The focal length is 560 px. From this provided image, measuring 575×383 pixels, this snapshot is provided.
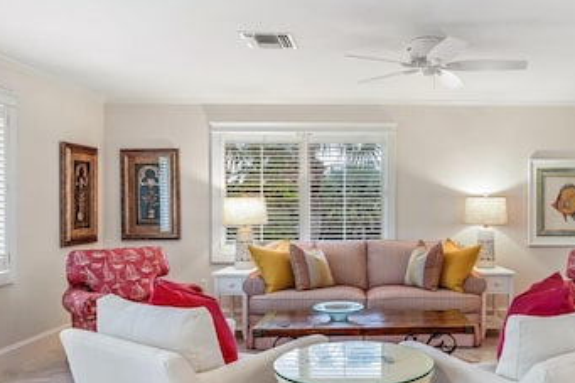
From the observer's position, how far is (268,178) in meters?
6.11

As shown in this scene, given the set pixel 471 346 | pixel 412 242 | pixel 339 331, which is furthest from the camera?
pixel 412 242

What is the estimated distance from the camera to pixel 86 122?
6.00m

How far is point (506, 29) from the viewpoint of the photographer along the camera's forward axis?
337cm

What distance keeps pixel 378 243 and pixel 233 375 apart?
3.46 meters

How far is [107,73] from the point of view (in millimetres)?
5113

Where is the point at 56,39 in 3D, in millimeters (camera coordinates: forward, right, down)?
(4161, -1533, -1030)

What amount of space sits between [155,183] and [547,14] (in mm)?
4414

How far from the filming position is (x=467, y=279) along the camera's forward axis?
16.1ft

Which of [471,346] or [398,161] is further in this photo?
[398,161]

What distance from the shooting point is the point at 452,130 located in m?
5.81

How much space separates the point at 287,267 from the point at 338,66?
1923 mm

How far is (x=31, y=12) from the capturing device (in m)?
3.60

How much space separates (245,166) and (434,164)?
203cm

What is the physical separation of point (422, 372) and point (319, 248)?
11.2ft

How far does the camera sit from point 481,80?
483 centimetres

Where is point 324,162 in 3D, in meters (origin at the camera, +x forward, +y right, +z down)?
(6.01, 0.42, -0.31)

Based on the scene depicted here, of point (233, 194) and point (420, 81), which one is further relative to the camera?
point (233, 194)

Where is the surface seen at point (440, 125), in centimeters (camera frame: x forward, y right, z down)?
(583, 166, -71)

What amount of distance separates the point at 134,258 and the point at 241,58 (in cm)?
191

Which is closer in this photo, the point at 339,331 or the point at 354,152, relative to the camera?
the point at 339,331

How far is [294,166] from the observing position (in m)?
6.07

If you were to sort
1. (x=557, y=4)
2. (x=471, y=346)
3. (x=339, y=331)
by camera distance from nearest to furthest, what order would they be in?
(x=557, y=4)
(x=339, y=331)
(x=471, y=346)
